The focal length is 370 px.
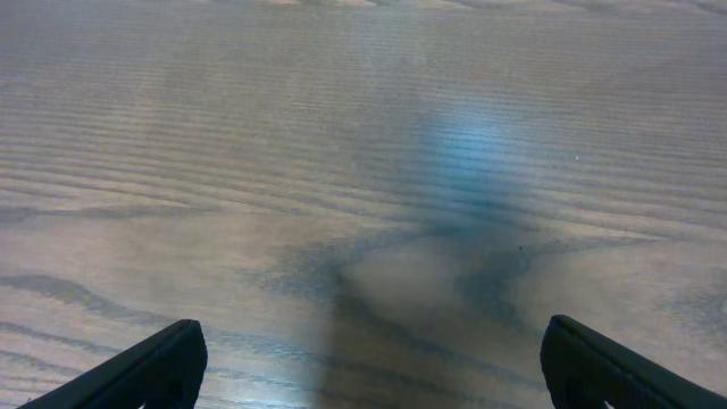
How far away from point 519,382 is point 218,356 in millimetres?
150

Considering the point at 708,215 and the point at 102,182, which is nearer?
the point at 708,215

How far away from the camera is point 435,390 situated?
17.7cm

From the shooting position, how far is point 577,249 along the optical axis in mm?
201

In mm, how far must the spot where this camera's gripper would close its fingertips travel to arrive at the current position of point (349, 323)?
100

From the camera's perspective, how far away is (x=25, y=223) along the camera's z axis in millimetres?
223

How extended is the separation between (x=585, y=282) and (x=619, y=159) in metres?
0.083

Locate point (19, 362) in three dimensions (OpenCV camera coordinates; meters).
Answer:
(-0.180, 0.082, 0.190)

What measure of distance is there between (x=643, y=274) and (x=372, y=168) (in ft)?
0.521

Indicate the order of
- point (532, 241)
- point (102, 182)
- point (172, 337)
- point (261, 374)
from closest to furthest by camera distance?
point (172, 337) < point (261, 374) < point (532, 241) < point (102, 182)

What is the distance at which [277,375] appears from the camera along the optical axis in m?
0.183

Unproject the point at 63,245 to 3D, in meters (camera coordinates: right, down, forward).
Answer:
(-0.180, 0.024, 0.216)

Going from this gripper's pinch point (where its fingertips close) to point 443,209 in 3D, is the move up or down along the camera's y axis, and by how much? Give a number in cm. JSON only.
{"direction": "up", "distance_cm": 3.1}

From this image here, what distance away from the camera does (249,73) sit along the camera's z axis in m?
0.263

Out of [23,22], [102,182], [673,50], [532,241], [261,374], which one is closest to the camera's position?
[261,374]

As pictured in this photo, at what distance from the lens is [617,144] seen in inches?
8.90

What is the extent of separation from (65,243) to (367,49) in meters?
0.231

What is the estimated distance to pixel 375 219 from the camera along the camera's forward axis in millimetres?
214

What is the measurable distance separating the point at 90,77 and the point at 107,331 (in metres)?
0.189

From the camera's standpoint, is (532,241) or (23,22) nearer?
(532,241)

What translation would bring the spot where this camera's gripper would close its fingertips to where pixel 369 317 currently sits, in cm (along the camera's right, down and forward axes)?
(0.3, 2.5, 9.6)

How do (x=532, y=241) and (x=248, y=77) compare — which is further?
(x=248, y=77)

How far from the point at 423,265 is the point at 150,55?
0.254 m

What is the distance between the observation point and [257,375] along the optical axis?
18.3 cm

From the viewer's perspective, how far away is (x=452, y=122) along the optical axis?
0.782 ft

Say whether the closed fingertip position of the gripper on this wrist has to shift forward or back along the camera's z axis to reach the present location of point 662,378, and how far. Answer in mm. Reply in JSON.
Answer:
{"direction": "back", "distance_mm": 34}

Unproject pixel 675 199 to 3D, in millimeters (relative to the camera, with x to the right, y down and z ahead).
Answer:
(178, -3, 210)
